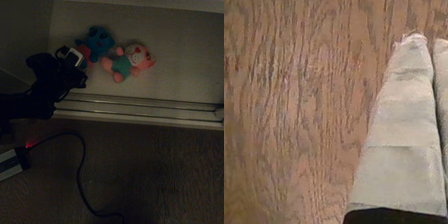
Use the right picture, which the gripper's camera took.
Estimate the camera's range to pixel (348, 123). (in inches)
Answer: Approximately 21.6 in
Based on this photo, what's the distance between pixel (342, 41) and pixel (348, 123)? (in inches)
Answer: Approximately 3.7 in
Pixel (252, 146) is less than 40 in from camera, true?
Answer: Yes
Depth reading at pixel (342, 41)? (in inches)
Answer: Approximately 20.9 in
